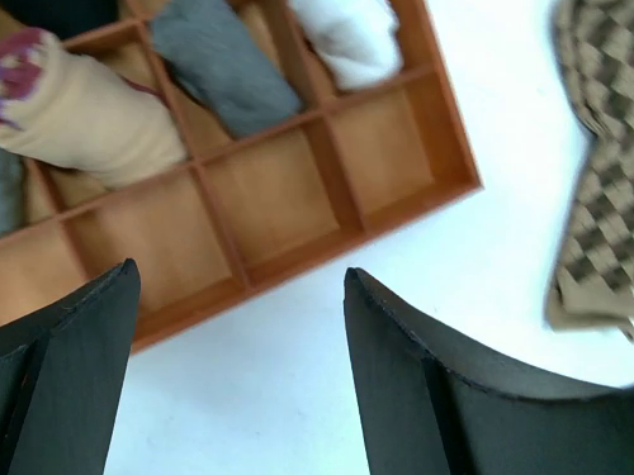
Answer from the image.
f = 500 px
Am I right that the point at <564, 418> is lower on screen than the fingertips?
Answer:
yes
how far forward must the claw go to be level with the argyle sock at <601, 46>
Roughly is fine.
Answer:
28 centimetres
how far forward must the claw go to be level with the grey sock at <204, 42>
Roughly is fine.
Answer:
16 centimetres
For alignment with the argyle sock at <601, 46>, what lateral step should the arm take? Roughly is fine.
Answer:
right: 28 centimetres
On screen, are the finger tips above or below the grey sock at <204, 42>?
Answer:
below
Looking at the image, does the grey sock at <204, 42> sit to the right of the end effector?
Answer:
no
